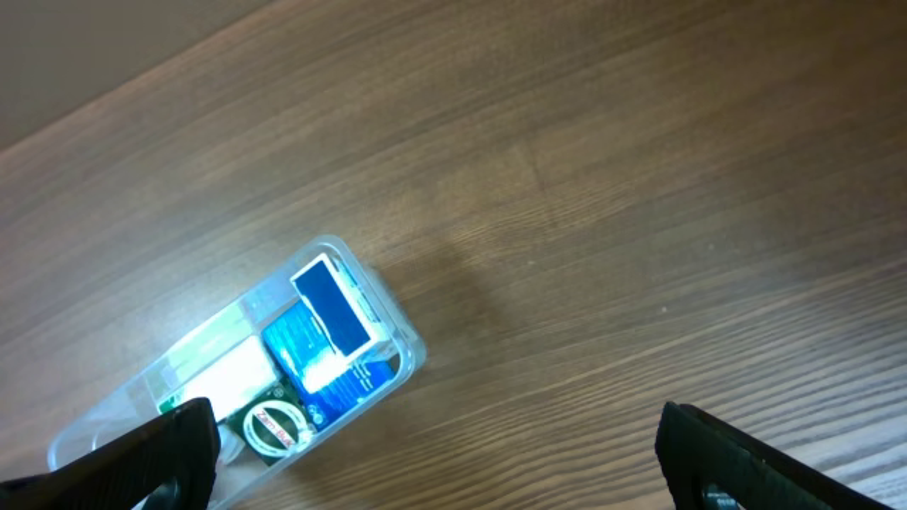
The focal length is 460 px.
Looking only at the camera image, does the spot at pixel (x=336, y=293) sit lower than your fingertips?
No
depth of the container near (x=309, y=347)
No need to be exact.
41 centimeters
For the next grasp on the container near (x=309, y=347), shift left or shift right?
Left
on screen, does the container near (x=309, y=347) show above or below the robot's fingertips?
Above
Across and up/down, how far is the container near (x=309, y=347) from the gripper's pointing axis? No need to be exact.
Left 13 centimeters, down 18 centimeters
